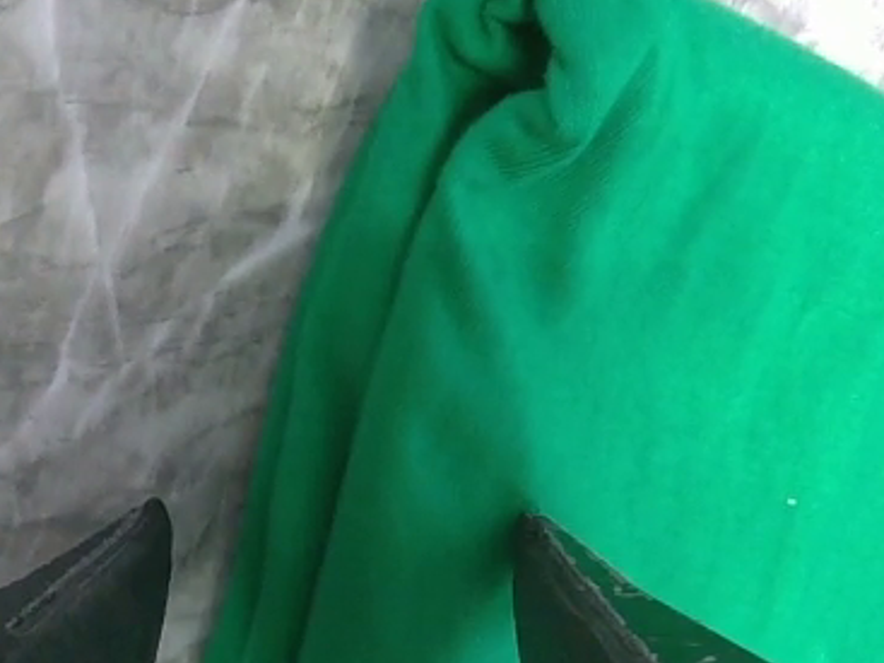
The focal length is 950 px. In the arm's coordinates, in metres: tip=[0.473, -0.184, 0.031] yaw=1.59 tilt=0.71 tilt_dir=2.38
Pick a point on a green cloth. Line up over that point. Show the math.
Green cloth: pixel (668, 341)
Where the gripper would land: (337, 530)
Error right in the picture ≈ 0.056 m
Error up in the picture ≈ 0.026 m
Picture right, in the arm's axes = (cos(yaw), sin(yaw)) = (cos(1.59), sin(1.59)) = (-0.019, 1.000)
Picture up, in the arm's axes = (-sin(yaw), cos(yaw)) = (-1.000, -0.019)
Move = error right · picture right + error up · picture up = 0.056 · (-0.019, 1.000) + 0.026 · (-1.000, -0.019) = (-0.027, 0.056) m
Target = tip + move = (0.473, -0.184) + (-0.027, 0.056) = (0.446, -0.128) m
Distance to move = √((-0.027)² + 0.056²) = 0.062 m
Lined up to begin with (within 0.02 m)? 0.062 ≥ 0.02, so no
